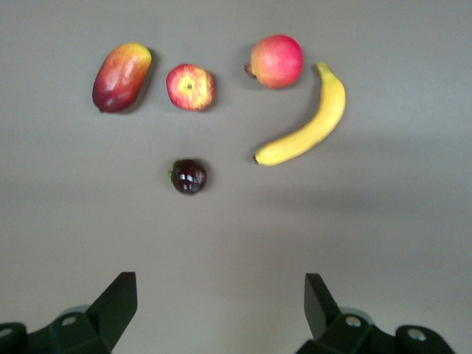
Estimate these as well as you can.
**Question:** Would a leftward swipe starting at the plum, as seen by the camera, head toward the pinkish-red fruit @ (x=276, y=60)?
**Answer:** no

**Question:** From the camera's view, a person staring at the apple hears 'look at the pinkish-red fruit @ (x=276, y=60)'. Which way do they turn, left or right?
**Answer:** right

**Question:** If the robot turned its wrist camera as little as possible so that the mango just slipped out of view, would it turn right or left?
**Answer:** right

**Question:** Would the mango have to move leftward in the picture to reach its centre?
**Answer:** no

